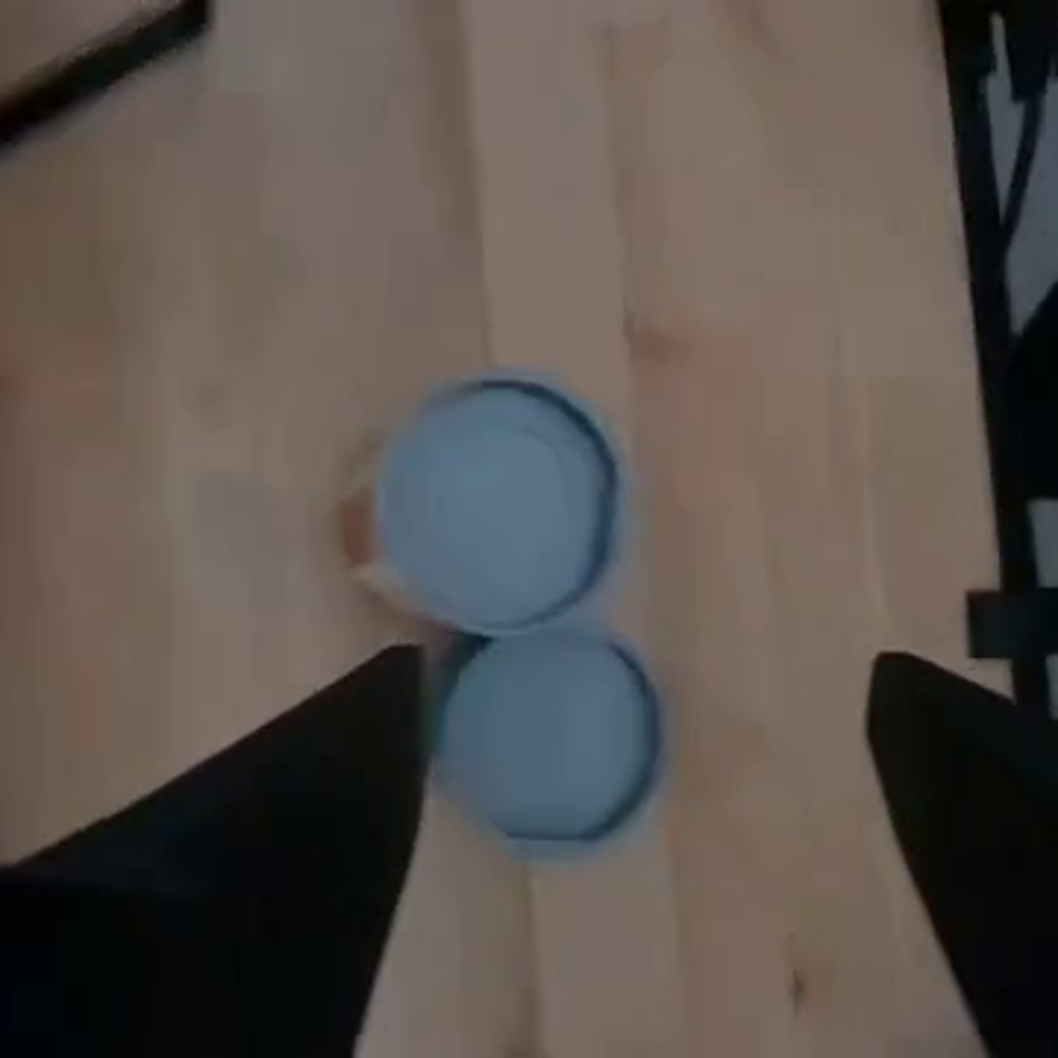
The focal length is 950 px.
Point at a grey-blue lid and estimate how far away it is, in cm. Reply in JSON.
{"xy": [501, 468], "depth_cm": 23.0}
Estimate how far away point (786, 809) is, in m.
0.318
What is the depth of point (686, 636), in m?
0.307
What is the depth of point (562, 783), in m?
0.256
